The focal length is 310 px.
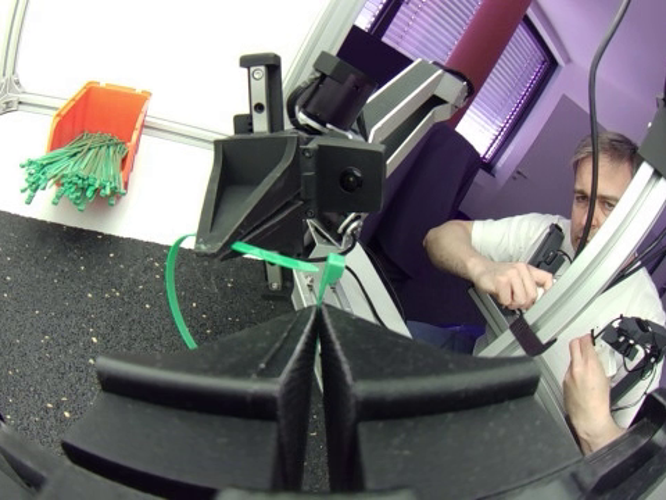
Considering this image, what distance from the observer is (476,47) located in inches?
73.87

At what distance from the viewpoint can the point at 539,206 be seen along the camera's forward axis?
2.988m

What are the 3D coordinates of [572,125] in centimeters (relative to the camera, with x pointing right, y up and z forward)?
(276.5, 133.4, 260.3)

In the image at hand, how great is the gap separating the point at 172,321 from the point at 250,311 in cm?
10.6

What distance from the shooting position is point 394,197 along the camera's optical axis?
1064 mm

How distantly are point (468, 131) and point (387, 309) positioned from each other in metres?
3.417

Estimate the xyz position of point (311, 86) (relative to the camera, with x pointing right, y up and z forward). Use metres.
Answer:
(-0.018, 0.142, 0.247)

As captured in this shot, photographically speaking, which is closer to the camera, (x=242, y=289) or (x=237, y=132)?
(x=237, y=132)

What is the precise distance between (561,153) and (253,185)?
3.812 metres

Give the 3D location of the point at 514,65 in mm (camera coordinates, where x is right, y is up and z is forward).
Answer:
(2185, 2104, 2787)

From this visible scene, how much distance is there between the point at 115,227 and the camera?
37.5 cm

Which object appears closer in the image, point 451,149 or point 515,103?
point 451,149

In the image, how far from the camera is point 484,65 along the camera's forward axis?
194.8cm

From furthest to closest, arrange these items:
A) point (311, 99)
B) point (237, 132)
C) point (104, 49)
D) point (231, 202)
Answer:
point (104, 49) > point (311, 99) > point (237, 132) > point (231, 202)

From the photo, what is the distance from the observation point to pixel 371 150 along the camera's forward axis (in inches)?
7.58

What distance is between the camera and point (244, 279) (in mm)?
433

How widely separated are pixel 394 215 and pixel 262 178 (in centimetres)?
96.1

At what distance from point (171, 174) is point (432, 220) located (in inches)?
34.04

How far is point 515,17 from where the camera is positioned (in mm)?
1675

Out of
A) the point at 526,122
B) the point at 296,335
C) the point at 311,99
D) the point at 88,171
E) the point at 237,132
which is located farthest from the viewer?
the point at 526,122

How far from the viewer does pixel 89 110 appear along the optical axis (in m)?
0.426

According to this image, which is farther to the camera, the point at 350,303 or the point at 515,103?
the point at 515,103

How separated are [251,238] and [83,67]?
0.716 m
